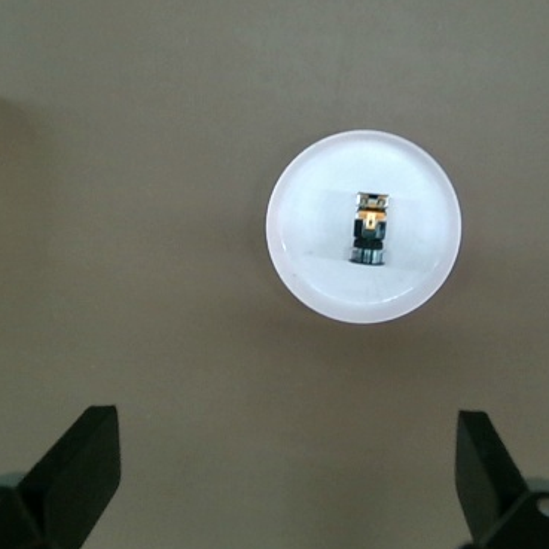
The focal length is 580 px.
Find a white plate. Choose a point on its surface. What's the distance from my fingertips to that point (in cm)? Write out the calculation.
Where the fingertips would meet: at (293, 424), depth ≈ 16.4 cm
White plate: at (313, 209), depth ≈ 55.8 cm
Forward = object depth - fingertip depth = 55.8 - 16.4 = 39.4 cm
Right of the fingertips ≈ -0.6 cm
Down from the fingertips ≈ -6.6 cm
Distance = √(forward² + right² + down²) = √(39.4² + (-0.6)² + (-6.6)²) = 40.0 cm
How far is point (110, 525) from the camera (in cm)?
62.1
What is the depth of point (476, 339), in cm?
57.3
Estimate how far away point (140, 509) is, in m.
0.618
